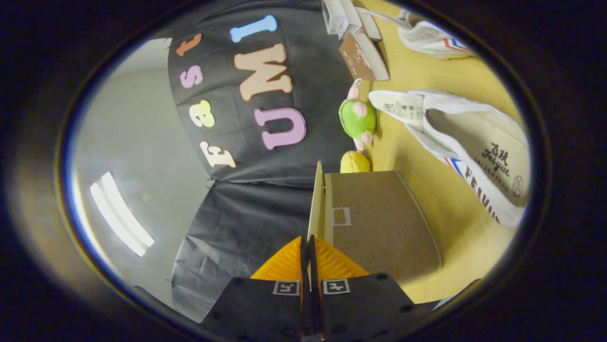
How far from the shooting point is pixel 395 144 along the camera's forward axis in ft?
1.03

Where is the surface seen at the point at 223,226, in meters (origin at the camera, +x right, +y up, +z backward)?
(-0.678, -0.458, -1.075)

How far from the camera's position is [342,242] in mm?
166

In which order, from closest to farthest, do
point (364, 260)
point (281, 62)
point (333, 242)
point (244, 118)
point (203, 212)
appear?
point (364, 260)
point (333, 242)
point (281, 62)
point (244, 118)
point (203, 212)

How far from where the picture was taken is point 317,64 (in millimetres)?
594

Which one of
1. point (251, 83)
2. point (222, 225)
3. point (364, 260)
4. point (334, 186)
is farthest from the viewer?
point (222, 225)

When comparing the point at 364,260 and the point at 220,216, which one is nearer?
the point at 364,260

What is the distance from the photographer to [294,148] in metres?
1.03

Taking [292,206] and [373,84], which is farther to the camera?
[292,206]

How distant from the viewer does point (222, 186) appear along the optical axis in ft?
4.79

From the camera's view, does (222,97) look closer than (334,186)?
No

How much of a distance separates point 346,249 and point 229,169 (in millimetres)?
1403

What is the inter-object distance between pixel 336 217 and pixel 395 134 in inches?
10.50

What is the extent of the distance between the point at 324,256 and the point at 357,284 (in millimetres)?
45

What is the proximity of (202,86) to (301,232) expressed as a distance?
1.31 m

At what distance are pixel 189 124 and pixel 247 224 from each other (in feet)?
3.47

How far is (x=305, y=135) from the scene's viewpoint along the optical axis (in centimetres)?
94.6

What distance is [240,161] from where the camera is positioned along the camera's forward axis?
3.955 feet

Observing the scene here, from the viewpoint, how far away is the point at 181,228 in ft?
3.75

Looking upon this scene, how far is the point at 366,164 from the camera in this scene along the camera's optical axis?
0.51 metres

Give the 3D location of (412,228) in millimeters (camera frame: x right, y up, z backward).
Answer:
(143, -80, -165)

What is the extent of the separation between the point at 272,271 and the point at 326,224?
12.7cm

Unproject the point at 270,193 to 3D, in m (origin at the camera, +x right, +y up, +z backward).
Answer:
(-0.302, -0.150, -1.236)
